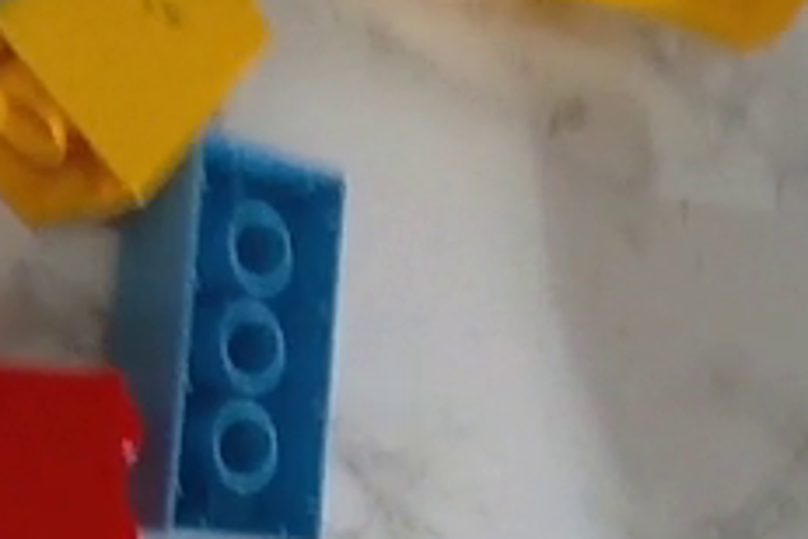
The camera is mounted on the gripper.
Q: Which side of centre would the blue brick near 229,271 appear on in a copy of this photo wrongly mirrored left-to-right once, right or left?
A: Right
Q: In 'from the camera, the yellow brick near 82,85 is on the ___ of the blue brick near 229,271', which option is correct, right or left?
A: Left
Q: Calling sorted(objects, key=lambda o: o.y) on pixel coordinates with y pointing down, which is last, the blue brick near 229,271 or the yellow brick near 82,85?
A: The blue brick
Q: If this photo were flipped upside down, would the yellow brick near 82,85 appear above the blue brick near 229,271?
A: No
